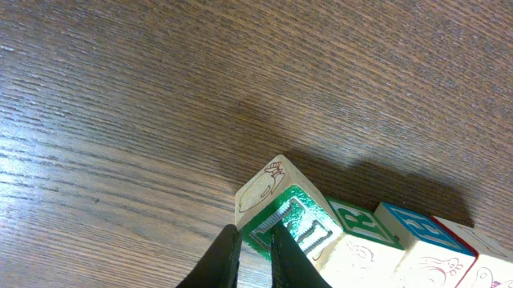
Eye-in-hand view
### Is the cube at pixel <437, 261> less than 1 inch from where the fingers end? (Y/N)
N

